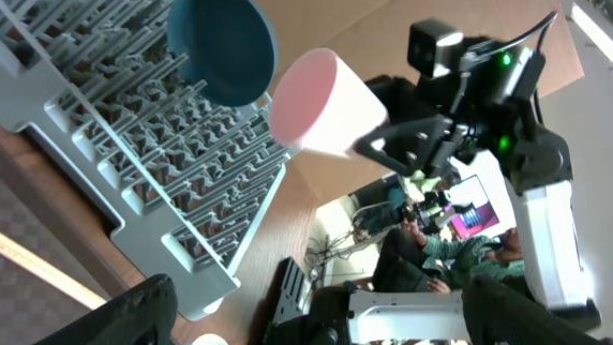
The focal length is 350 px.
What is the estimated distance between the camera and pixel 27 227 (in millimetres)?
365

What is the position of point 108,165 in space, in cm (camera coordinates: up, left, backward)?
(0.8, 22.7, -40.7)

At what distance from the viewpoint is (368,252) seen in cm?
334.8

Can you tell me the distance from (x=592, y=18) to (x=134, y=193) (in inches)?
138.78

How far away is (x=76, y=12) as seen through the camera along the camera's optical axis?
0.502 m

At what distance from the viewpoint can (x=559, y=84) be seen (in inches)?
34.26

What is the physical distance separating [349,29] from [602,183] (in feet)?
11.944

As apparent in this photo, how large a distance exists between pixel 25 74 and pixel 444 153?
427mm

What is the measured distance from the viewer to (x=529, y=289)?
1.446 ft

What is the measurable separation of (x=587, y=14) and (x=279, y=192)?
3204mm

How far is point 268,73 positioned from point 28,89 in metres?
0.316

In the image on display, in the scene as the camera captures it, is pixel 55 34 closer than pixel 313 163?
Yes

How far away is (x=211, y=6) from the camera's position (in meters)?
0.569

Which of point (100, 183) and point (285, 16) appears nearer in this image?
point (100, 183)

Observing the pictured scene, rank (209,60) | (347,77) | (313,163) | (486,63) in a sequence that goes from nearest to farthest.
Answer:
(347,77) < (486,63) < (209,60) < (313,163)

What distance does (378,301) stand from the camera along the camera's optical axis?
0.530 metres

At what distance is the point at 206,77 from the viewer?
0.630 metres

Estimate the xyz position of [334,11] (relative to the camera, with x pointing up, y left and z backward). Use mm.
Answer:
(411, -73, -879)

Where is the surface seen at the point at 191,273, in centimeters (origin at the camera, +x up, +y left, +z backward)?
(-12.8, 14.5, -44.7)

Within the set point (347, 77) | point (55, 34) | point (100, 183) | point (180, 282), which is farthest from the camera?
point (55, 34)

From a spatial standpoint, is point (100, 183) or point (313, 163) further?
point (313, 163)

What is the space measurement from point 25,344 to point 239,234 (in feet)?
1.120

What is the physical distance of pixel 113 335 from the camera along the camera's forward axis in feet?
0.231
